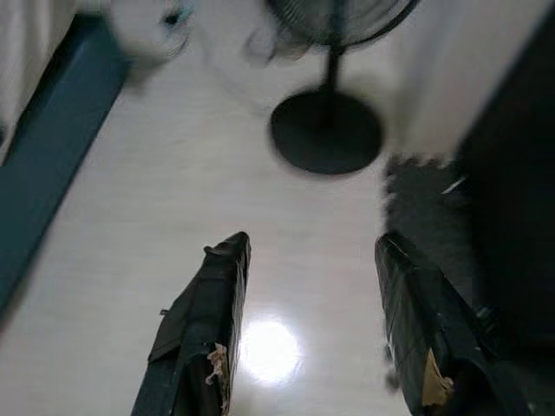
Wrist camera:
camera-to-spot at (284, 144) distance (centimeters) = 92.9
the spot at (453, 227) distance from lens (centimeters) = 80.3
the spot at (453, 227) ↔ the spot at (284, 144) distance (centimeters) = 45.8
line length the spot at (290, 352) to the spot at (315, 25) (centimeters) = 63.9
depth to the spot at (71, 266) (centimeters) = 83.7
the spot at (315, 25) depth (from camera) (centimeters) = 63.7
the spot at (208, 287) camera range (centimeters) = 7.5
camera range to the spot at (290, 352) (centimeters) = 72.4
